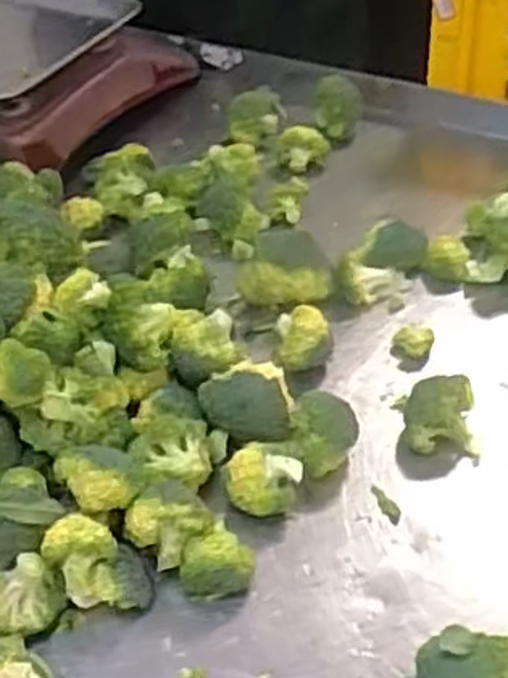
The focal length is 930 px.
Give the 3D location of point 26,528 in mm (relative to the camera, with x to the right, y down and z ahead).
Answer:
(-138, 115, 556)

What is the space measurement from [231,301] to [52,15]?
48.0 centimetres

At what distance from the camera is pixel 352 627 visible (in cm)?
57.3

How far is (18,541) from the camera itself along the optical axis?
21.96 inches

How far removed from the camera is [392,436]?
2.278 feet

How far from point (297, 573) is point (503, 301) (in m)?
0.327

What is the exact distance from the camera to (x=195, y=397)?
674 millimetres

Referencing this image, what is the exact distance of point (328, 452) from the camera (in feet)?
2.123

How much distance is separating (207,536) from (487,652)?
7.22 inches

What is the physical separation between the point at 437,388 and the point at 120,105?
1.815ft

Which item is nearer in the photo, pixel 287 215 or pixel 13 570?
pixel 13 570

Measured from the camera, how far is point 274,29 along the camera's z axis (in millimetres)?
1202

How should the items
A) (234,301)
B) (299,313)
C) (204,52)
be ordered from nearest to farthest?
(299,313) < (234,301) < (204,52)

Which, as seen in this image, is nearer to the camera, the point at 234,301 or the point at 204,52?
the point at 234,301

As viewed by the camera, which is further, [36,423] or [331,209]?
[331,209]

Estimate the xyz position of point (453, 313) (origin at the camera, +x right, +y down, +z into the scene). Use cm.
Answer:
(16.8, -2.0, 79.2)

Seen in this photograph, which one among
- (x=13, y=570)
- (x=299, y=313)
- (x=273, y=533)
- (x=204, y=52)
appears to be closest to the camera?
(x=13, y=570)

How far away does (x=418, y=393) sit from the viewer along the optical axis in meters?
0.676

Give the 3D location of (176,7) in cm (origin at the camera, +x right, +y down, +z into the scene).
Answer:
(-9.6, -40.8, 120.4)

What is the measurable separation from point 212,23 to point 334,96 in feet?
0.846

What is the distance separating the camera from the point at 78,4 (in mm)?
1081

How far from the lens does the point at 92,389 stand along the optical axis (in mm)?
633

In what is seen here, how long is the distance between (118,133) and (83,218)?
8.40 inches
